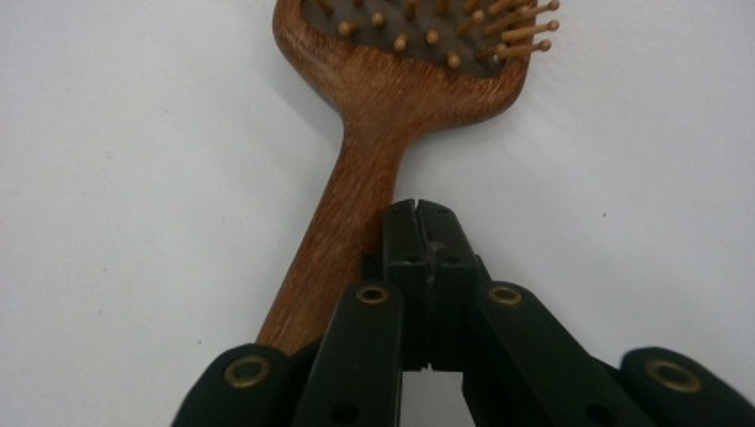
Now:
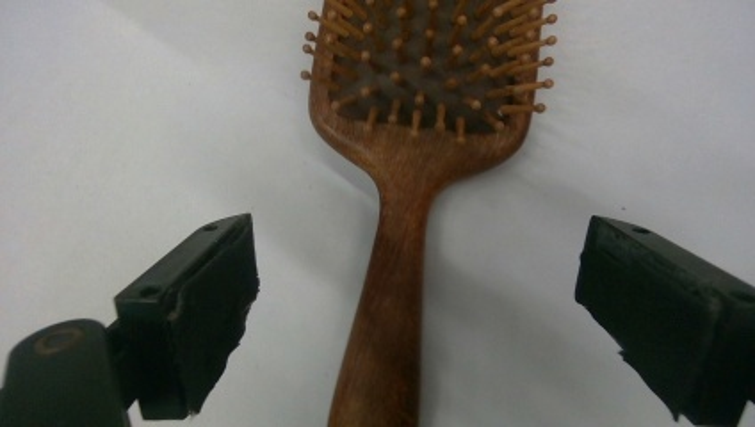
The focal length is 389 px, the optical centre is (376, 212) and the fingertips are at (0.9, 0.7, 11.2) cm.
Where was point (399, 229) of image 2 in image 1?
[366, 162]
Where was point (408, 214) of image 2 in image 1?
[378, 147]
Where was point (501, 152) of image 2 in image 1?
[493, 100]
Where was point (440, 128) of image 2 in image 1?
[428, 60]
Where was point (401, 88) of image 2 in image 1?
[387, 2]
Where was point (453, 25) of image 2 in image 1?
out of view
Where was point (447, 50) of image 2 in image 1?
out of view
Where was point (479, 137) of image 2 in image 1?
[471, 78]
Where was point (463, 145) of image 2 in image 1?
[452, 82]
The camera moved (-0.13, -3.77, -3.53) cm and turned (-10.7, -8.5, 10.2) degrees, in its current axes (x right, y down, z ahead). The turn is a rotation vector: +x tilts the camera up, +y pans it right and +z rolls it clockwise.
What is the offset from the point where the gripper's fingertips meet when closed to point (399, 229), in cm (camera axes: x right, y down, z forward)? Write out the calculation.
Same point in image 1: (366, 162)
Lens distortion: small
Without the rotation = (366, 162) rotated by (10.7, 8.5, -10.2) degrees = (409, 83)
Shift in y = 83 - 229 = -146 px
Pixels from centre = 83 - 212 = -129 px
Depth = (focal length * move down - pixels from centre * move ahead) / shift = (389 * (-3.77) - (-129) * (-3.53)) / (-146) = (-1466.53 - 455.37) / (-146) = -1921.9 / (-146) = 13.2 cm
Right of the camera = (x - centre x) * depth / focal length = (399 - 376) * 13.2 / 389 = 0.8 cm
Down from the camera = (y - centre y) * depth / focal length = (229 - 212) * 13.2 / 389 = 0.6 cm
Offset = (right, down, depth) - fingertips = (0.8, 0.6, 13.2) - (0.9, 0.7, 11.2) = (-0.1, -0.1, 2.0) cm
Between the fingers? no
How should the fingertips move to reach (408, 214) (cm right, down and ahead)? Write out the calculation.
Same point in image 1: (378, 147)
Lens distortion: small
Without the rotation = (378, 147) rotated by (10.7, 8.5, -10.2) degrees = (419, 64)
Shift in y = 64 - 214 = -150 px
Pixels from centre = 64 - 212 = -148 px
Depth = (focal length * move down - pixels from centre * move ahead) / shift = (389 * (-3.77) - (-148) * (-3.53)) / (-150) = (-1466.53 - 522.44) / (-150) = -1988.97 / (-150) = 13.3 cm
Right of the camera = (x - centre x) * depth / focal length = (408 - 376) * 13.3 / 389 = 1.1 cm
Down from the camera = (y - centre y) * depth / focal length = (214 - 212) * 13.3 / 389 = 0.1 cm
Offset = (right, down, depth) - fingertips = (1.1, 0.1, 13.3) - (0.9, 0.7, 11.2) = (0.2, -0.6, 2.1) cm
Between the fingers? no
